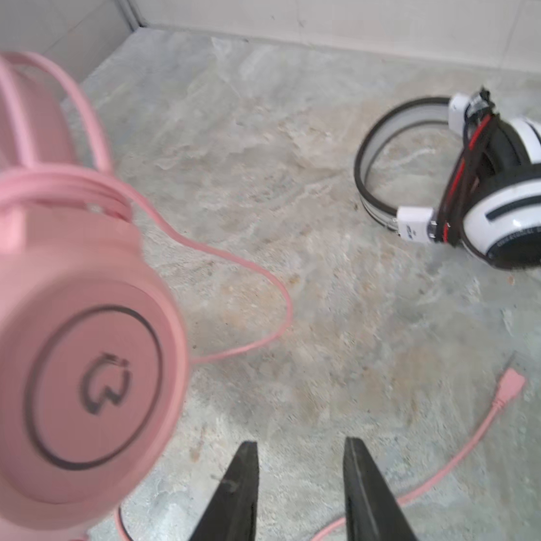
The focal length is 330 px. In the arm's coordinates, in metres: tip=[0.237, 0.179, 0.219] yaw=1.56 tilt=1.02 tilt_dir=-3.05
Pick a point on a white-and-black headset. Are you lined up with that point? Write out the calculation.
White-and-black headset: at (515, 207)
Going straight down, the gripper lands at: (340, 474)
Offset right in the image ≈ 0.159 m
Offset up in the image ≈ 0.170 m
Image right, in the arm's axes = (cos(yaw), sin(yaw)) = (cos(1.56), sin(1.56)) = (0.011, 1.000)
Image up, in the arm's axes = (-sin(yaw), cos(yaw)) = (-1.000, 0.011)
Move = offset right * image right + offset up * image up = 0.159 * (0.011, 1.000) + 0.170 * (-1.000, 0.011) = (-0.168, 0.161) m
New position = tip + move = (0.237, 0.179) + (-0.168, 0.161) = (0.069, 0.340) m
Distance to move = sqrt((-0.168)^2 + 0.161^2) = 0.233 m
Lined up (within 0.02 m)? 0.233 >= 0.02, so no
